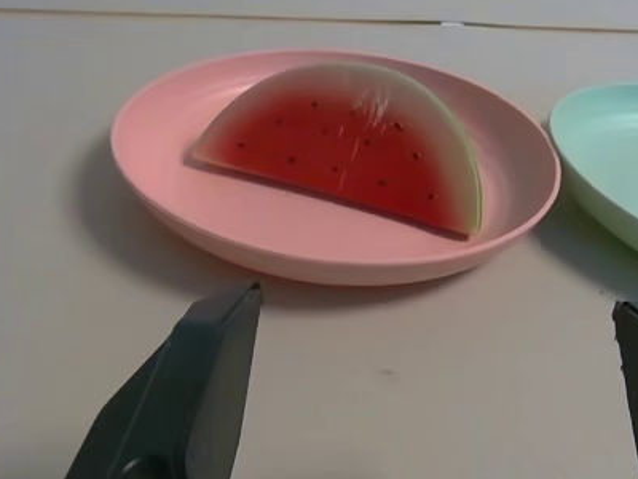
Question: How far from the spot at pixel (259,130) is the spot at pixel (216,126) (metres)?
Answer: approx. 0.02m

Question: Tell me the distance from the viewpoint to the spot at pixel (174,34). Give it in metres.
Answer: approx. 0.40m

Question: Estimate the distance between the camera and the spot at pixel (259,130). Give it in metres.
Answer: approx. 0.29m

